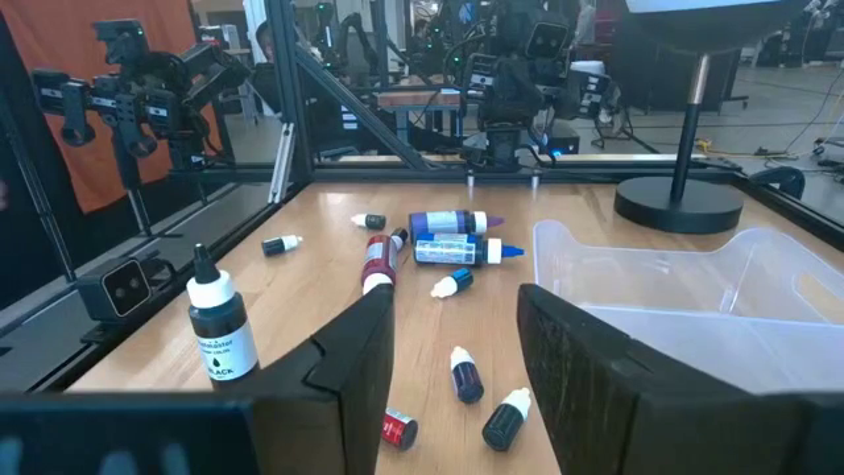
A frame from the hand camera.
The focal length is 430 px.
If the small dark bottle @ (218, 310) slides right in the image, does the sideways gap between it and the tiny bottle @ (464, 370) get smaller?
yes
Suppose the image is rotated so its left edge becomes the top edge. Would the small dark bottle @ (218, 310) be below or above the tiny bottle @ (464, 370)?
above
